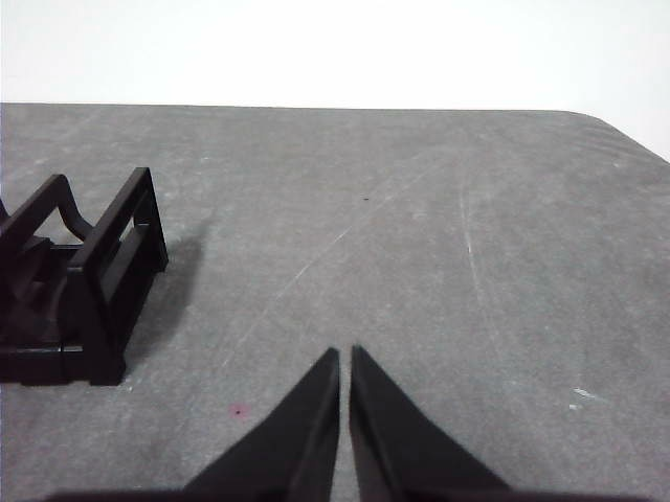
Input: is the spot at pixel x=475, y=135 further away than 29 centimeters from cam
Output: yes
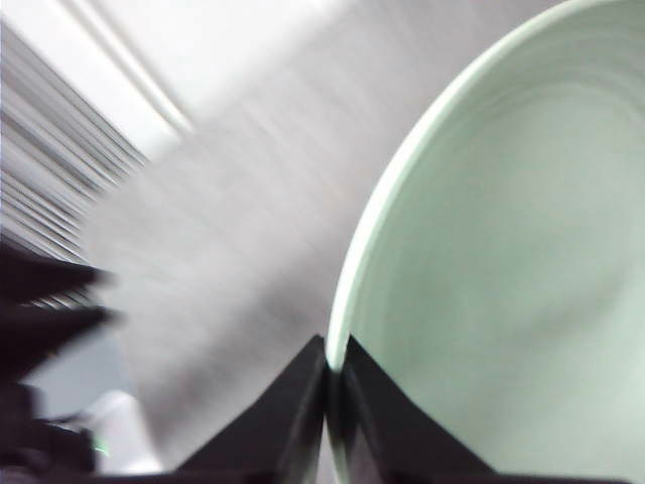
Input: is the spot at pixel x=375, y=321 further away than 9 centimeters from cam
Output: yes
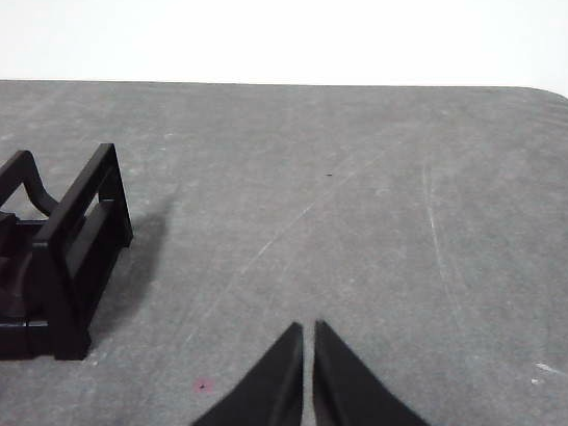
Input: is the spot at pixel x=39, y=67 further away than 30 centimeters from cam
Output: yes
